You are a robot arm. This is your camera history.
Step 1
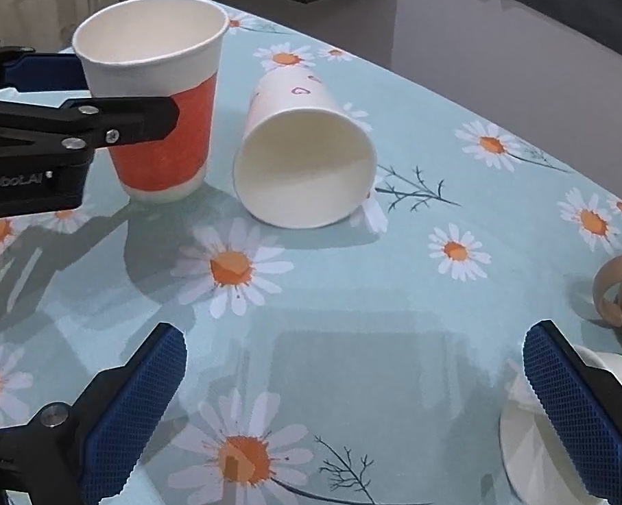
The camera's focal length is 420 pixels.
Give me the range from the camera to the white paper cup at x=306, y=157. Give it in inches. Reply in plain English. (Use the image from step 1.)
About 8.4 inches from the camera.

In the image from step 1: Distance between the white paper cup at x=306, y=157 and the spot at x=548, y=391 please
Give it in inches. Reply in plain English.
Roughly 6.3 inches in a straight line.

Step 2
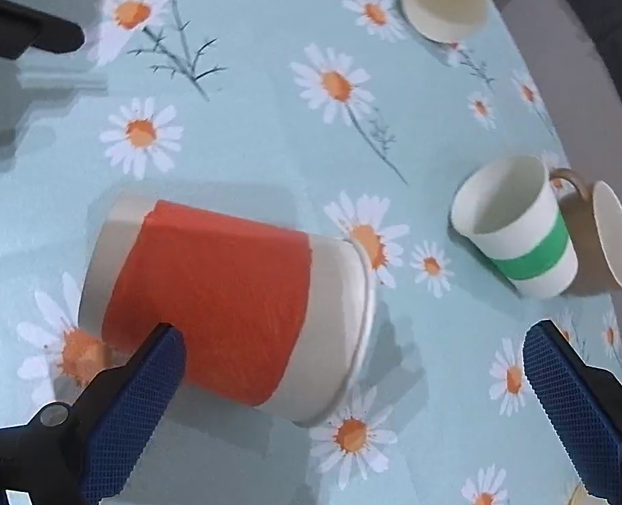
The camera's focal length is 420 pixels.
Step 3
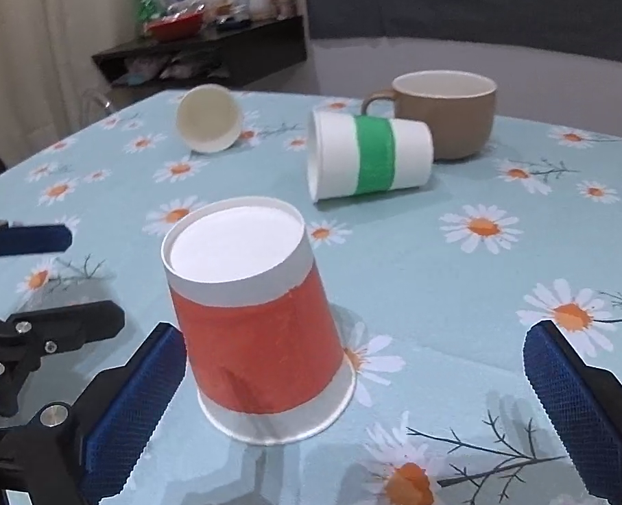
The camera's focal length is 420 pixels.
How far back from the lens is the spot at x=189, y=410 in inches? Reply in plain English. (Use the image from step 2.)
It's roughly 6.6 inches from the lens.

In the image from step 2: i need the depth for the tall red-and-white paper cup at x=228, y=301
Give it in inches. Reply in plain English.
That's 4.8 inches.

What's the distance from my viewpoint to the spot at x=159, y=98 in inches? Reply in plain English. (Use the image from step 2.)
Roughly 7.4 inches.

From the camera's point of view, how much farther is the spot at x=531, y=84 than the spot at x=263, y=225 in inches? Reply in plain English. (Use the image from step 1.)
Roughly 19.2 inches.

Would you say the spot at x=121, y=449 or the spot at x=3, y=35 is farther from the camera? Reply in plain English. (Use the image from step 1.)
The spot at x=3, y=35 is the more distant one.

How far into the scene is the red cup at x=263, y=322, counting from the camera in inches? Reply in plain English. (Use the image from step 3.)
That's 5.5 inches.

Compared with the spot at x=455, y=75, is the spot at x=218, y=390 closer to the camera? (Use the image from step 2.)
yes

